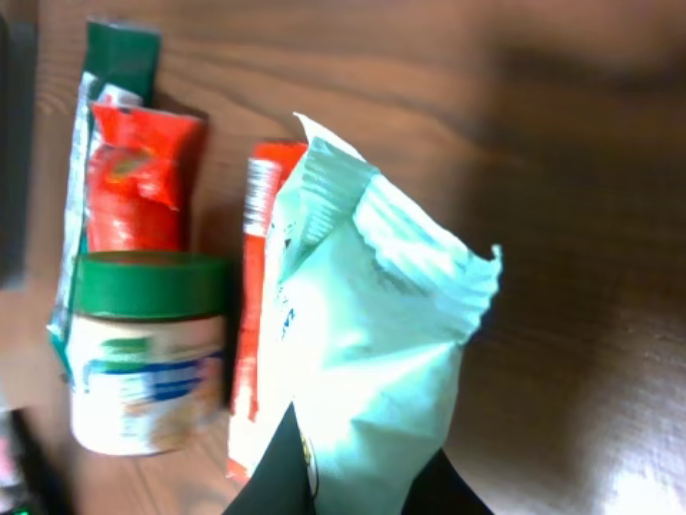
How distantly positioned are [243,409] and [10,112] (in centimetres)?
50.1

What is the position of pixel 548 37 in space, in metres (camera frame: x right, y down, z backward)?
(0.053, -0.057, -0.120)

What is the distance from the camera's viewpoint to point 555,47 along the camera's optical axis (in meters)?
0.118

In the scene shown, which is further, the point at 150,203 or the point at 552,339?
the point at 150,203

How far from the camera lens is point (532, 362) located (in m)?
0.125

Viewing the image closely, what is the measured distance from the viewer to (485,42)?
5.20 inches

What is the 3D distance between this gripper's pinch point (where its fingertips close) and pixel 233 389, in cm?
14.2

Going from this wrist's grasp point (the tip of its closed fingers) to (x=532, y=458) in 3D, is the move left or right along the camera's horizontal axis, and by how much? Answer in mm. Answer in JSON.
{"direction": "right", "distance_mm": 52}

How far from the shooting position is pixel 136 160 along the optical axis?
0.821 feet

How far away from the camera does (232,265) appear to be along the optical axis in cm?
22.8

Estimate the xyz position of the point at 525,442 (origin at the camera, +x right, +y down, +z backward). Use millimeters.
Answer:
(50, 51, -127)

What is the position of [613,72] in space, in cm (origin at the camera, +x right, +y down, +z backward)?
(6.4, -4.4, -10.9)

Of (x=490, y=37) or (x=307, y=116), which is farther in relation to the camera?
(x=307, y=116)

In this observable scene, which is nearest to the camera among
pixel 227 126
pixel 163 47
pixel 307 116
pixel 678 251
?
pixel 678 251

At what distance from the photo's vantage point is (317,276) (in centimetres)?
8.5

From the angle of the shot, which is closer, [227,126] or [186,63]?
[227,126]

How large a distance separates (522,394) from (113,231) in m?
0.216

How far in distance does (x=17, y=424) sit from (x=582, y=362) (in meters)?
0.693

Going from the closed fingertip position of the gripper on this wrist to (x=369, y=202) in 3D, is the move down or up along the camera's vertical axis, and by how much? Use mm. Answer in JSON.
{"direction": "up", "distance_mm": 46}

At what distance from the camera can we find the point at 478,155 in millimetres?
134

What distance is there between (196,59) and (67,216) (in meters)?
0.236

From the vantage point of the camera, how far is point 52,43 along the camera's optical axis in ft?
1.519

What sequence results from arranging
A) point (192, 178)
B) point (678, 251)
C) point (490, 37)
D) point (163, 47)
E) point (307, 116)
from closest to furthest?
point (678, 251) < point (490, 37) < point (307, 116) < point (192, 178) < point (163, 47)

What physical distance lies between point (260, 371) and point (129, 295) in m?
0.062

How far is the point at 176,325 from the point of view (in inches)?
7.57

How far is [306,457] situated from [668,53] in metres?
0.112

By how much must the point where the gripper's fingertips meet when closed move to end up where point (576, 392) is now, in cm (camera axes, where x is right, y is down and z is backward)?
(6.0, 0.0, -2.2)
